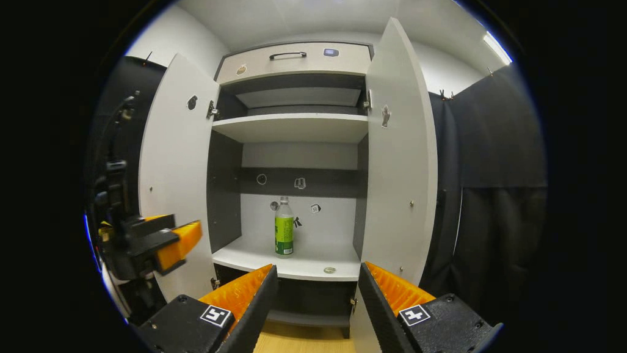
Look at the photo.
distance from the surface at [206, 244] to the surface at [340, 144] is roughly 26 inches
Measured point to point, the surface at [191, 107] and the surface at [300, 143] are 19 inches apart.
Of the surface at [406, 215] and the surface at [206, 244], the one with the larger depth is the surface at [206, 244].
